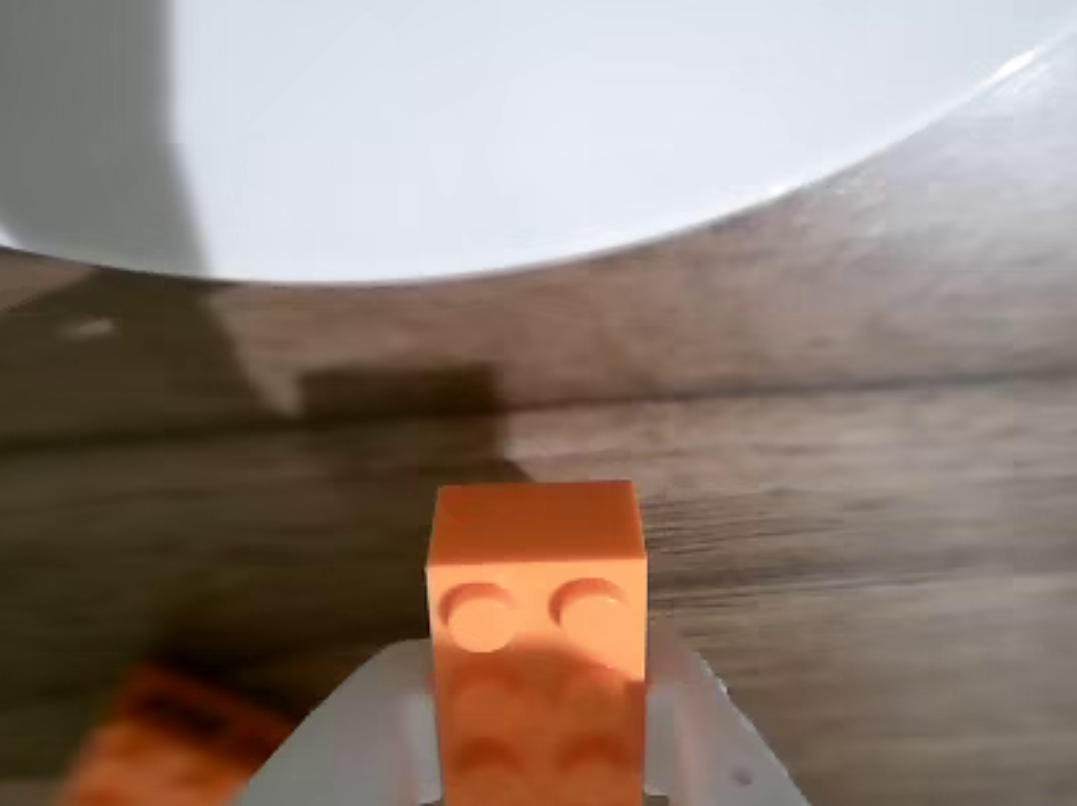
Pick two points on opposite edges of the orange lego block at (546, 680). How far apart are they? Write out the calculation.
True size ≈ 2.0 cm
Edge pixels: (435, 683), (642, 678)
Size in pixels = √((642 - 435)² + (683 - 678)²) = 207 px
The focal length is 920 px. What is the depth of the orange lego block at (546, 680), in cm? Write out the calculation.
Depth = focal length × true size / size in pixels = 920 × 2.0 / 207 = 8.9 cm
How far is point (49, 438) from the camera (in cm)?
11.1
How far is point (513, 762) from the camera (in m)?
0.091
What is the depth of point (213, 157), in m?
0.081
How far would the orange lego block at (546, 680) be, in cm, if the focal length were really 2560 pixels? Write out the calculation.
Depth = focal length × true size / size in pixels = 2560 × 2.0 / 207 = 24.7 cm
